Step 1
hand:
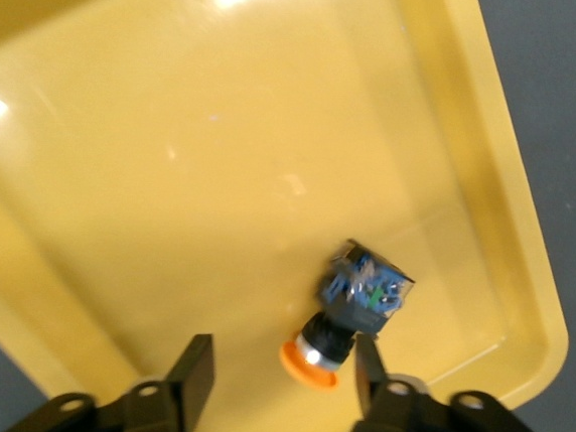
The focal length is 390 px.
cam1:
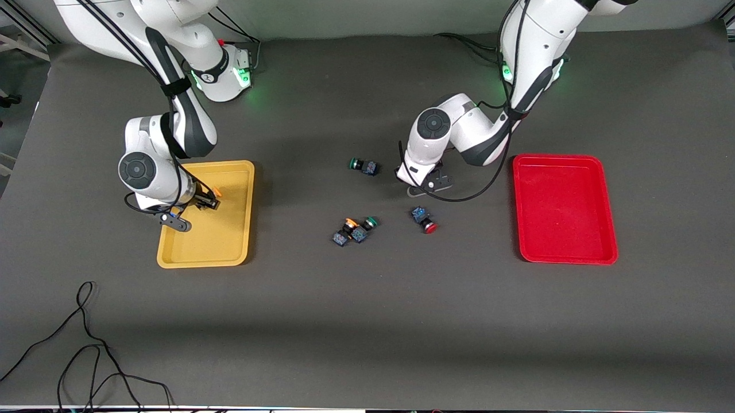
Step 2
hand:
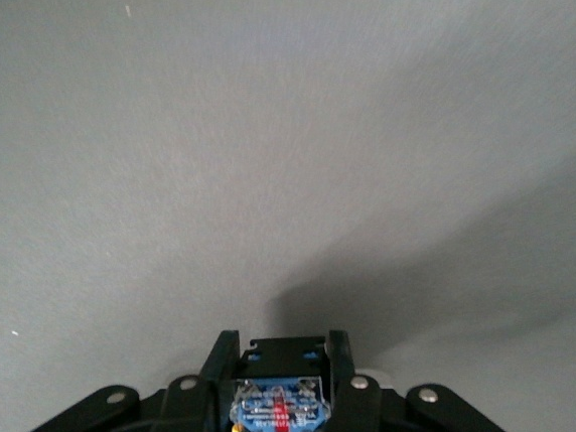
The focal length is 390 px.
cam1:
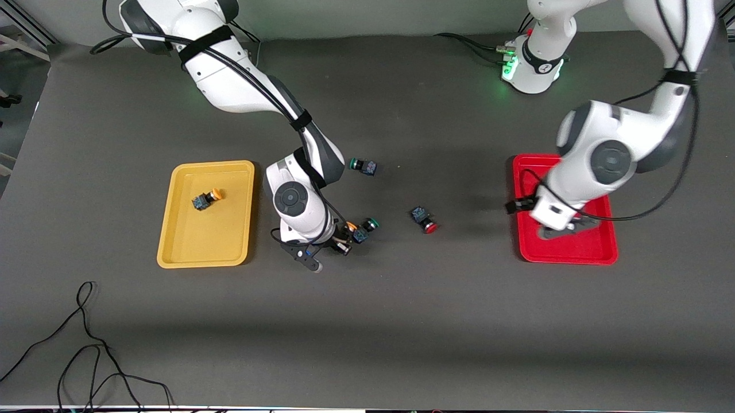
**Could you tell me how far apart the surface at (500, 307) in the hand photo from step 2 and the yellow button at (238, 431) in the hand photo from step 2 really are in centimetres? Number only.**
11.5

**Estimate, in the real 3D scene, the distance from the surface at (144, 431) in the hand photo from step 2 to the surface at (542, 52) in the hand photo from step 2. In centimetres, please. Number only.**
18.0

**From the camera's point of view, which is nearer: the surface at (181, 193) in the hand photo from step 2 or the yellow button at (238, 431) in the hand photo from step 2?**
yellow button at (238, 431) in the hand photo from step 2

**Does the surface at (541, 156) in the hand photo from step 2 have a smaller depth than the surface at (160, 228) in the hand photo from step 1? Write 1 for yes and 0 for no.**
1

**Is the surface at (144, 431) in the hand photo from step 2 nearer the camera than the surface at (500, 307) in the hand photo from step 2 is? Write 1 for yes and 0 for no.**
1

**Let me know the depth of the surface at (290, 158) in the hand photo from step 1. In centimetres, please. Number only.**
20.5

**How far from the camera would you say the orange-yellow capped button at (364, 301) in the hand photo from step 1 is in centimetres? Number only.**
19.5

